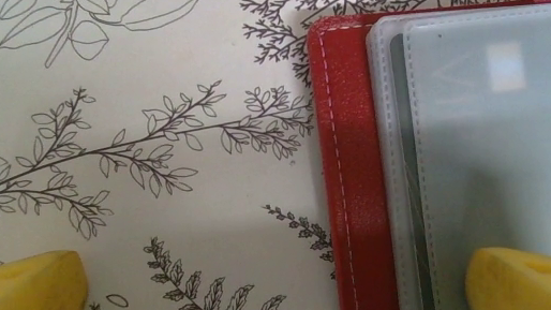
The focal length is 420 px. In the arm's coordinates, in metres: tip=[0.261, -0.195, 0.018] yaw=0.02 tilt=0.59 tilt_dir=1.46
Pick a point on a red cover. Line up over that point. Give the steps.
Red cover: pixel (350, 178)
Spot straight below the gripper: (289, 261)
Gap right in the image ≈ 0.013 m
Gap up in the image ≈ 0.019 m
Image right, in the arm's axes = (cos(yaw), sin(yaw)) = (cos(0.02), sin(0.02)) = (1.000, 0.020)
Image up, in the arm's axes = (-sin(yaw), cos(yaw)) = (-0.020, 1.000)
Move = gap right · image right + gap up · image up = 0.013 · (1.000, 0.020) + 0.019 · (-0.020, 1.000) = (0.013, 0.019) m
New position = tip + move = (0.261, -0.195) + (0.013, 0.019) = (0.274, -0.176) m
Distance to move = √(0.013² + 0.019²) = 0.023 m
Lined up before moving (within 0.02 m)? 0.023 ≥ 0.02, so no
